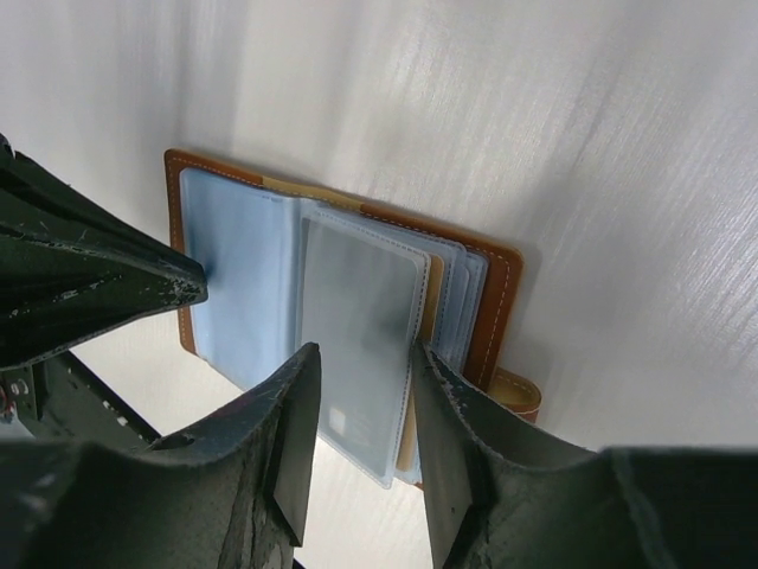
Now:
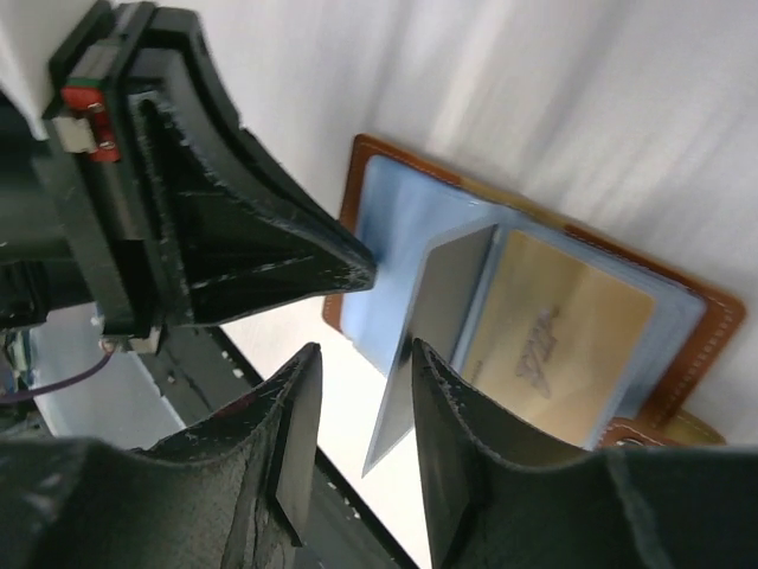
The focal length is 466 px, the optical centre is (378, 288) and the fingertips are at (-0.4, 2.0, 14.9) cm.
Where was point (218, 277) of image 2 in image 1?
[9, 313]
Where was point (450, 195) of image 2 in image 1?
[257, 195]
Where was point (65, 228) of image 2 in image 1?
out of view
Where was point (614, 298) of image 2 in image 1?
[407, 269]
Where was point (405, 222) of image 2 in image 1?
[224, 231]
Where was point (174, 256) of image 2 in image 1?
out of view
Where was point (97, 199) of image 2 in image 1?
out of view
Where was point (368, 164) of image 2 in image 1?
[181, 178]
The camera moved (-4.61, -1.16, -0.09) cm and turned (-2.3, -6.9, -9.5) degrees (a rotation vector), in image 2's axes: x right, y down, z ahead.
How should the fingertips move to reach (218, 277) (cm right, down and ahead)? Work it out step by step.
Match in image 1: (9, 313)
Lens distortion: small
Without the rotation = (9, 313) rotated by (2.3, 6.9, 9.5) degrees = (94, 241)
Shift in x = 94 − 218 = -124 px
Pixels from centre = 94 − 378 = -284 px
Depth = (focal length × move right − pixels from centre × move ahead) / shift = (466 × (-4.61) − (-284) × (-0.09)) / (-124) = (-2148.26 − 25.56) / (-124) = -2173.82 / (-124) = 17.5 cm
Right of the camera = (x − centre x) × depth / focal length = (218 − 378) × 17.5 / 466 = -6.0 cm
Down from the camera = (y − centre y) × depth / focal length = (277 − 288) × 17.5 / 466 = -0.4 cm
From the fingertips = (right, down, depth) − fingertips = (-6.0, -0.4, 17.5) − (-0.4, 2.0, 14.9) = (-5.6, -2.4, 2.6) cm
Would closing now pinch that exact spot? no
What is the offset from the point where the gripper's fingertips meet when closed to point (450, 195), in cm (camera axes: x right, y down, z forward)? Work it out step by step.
Match in image 1: (257, 195)
Lens distortion: small
Without the rotation = (257, 195) rotated by (2.3, 6.9, 9.5) degrees = (332, 164)
Shift in x = 332 − 450 = -118 px
Pixels from centre = 332 − 378 = -46 px
Depth = (focal length × move right − pixels from centre × move ahead) / shift = (466 × (-4.61) − (-46) × (-0.09)) / (-118) = (-2148.26 − 4.14) / (-118) = -2152.4 / (-118) = 18.2 cm
Right of the camera = (x − centre x) × depth / focal length = (450 − 378) × 18.2 / 466 = 2.8 cm
Down from the camera = (y − centre y) × depth / focal length = (195 − 288) × 18.2 / 466 = -3.6 cm
From the fingertips = (right, down, depth) − fingertips = (2.8, -3.6, 18.2) − (-0.4, 2.0, 14.9) = (3.2, -5.6, 3.3) cm
Would closing now pinch that exact spot? no
